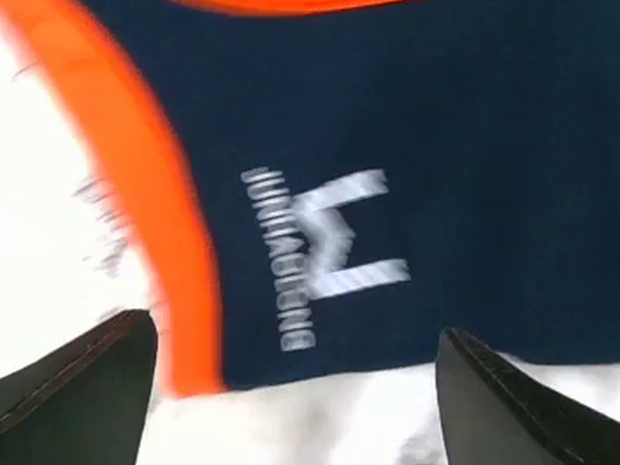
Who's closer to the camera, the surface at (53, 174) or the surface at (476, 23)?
The surface at (476, 23)
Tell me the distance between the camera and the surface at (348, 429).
9.3 inches
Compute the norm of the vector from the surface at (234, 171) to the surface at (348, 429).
3.8 inches
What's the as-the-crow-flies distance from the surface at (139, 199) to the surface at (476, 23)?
4.8 inches
